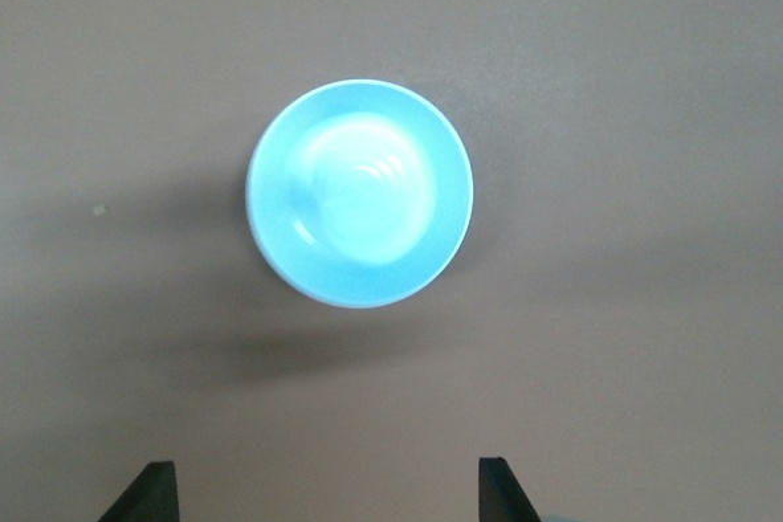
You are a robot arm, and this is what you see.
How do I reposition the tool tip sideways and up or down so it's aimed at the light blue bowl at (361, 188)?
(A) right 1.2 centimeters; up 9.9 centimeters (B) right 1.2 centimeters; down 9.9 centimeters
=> (A) right 1.2 centimeters; up 9.9 centimeters
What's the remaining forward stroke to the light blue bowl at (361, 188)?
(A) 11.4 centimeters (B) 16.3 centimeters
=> (B) 16.3 centimeters
